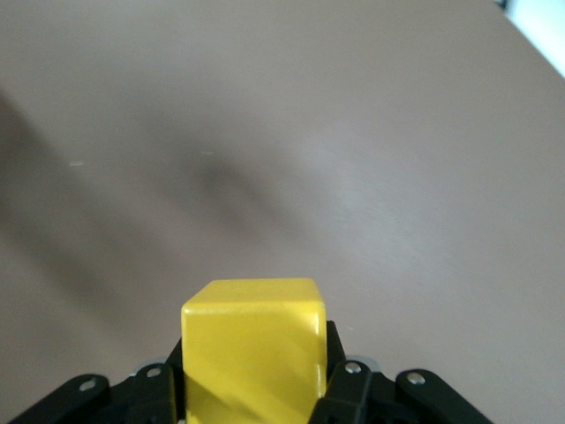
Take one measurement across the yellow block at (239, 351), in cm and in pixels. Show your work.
Physical size ≈ 5.0 cm
Opposite edges: (183, 351), (326, 351)
Apparent size = 326 − 183 = 143 px
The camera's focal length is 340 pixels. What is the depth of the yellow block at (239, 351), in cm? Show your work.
Distance from the camera = focal length × physical size ÷ apparent size = 340 × 5.0 ÷ 143 = 11.9 cm
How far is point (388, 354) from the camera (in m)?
0.383
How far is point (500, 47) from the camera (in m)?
0.345
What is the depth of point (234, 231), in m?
0.381
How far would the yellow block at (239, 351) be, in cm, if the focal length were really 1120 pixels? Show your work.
Distance from the camera = focal length × physical size ÷ apparent size = 1120 × 5.0 ÷ 143 = 39.2 cm
